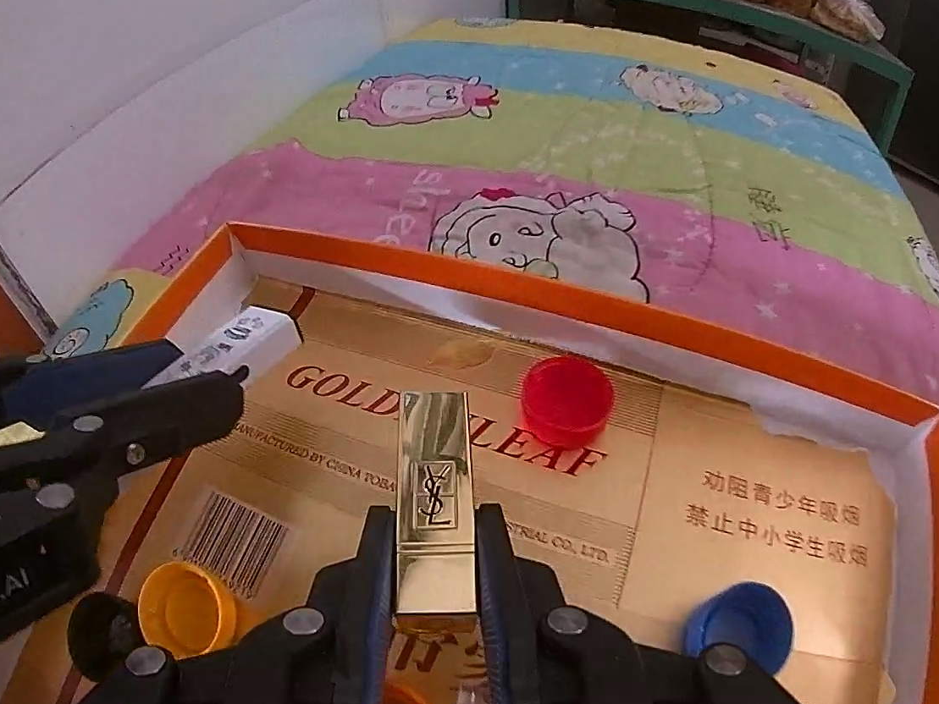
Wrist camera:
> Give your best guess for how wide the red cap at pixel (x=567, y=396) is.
approximately 3.0 centimetres
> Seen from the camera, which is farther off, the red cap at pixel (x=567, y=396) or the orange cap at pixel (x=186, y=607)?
the red cap
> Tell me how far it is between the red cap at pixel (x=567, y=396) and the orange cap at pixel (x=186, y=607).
approximately 13.7 centimetres
